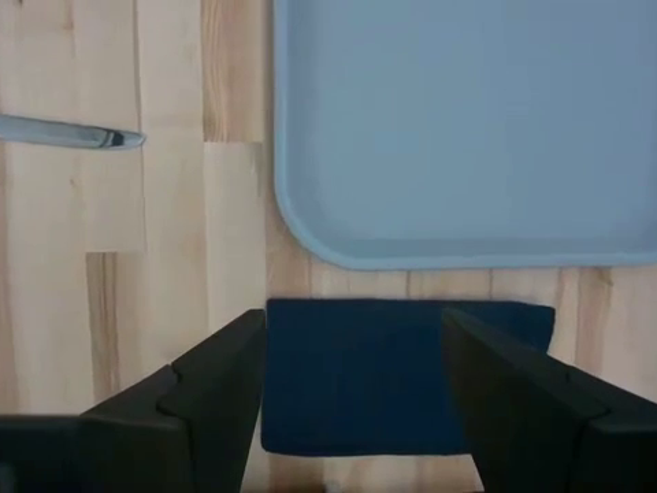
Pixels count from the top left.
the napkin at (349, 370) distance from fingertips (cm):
24.8
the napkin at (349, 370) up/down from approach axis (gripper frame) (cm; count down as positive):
15.4
